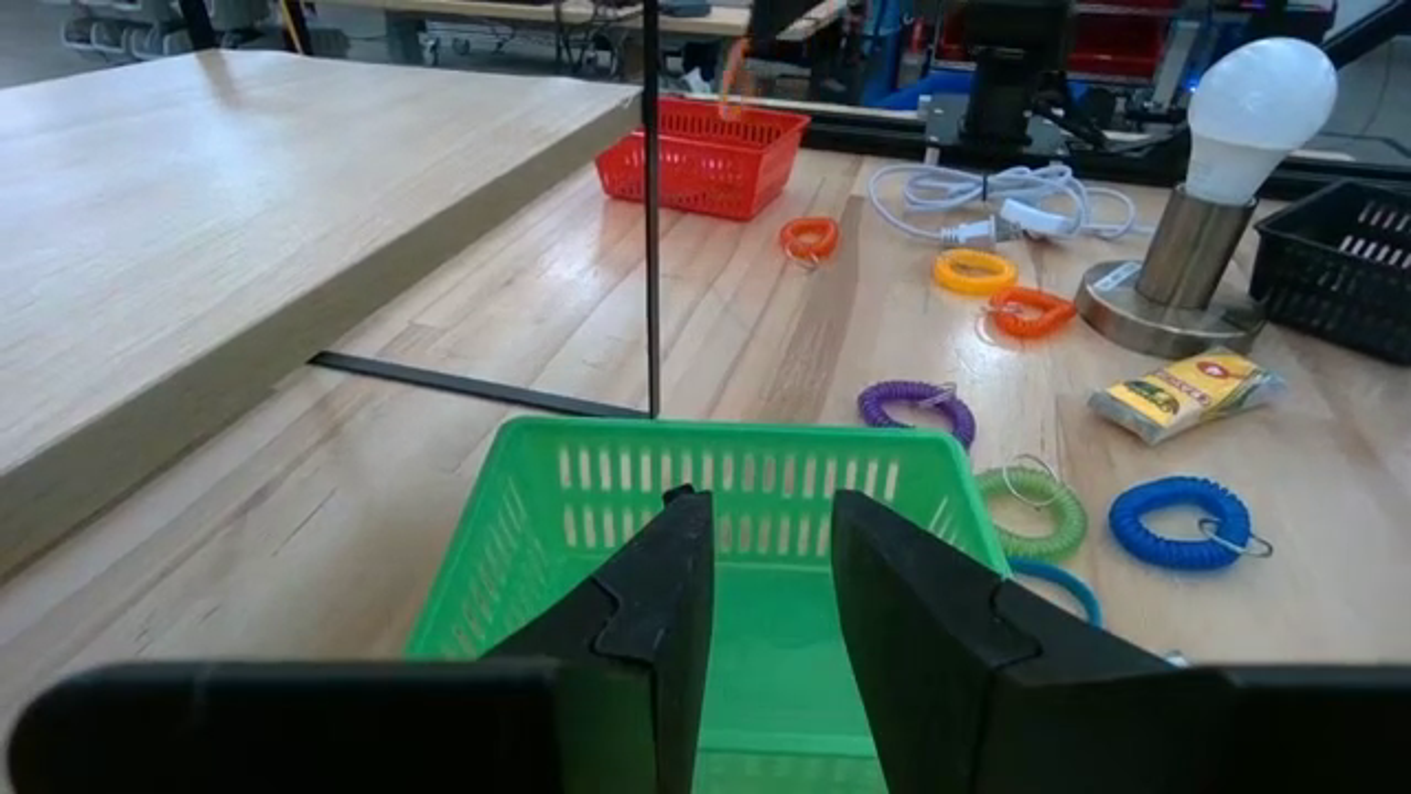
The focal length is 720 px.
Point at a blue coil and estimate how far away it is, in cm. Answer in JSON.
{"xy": [1187, 554], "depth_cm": 26.8}
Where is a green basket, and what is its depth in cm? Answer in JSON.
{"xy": [580, 473], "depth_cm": 24.9}
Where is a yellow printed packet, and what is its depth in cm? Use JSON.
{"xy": [1207, 387], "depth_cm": 33.9}
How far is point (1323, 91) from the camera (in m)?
0.33
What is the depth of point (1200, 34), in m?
3.28
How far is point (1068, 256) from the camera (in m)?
0.51
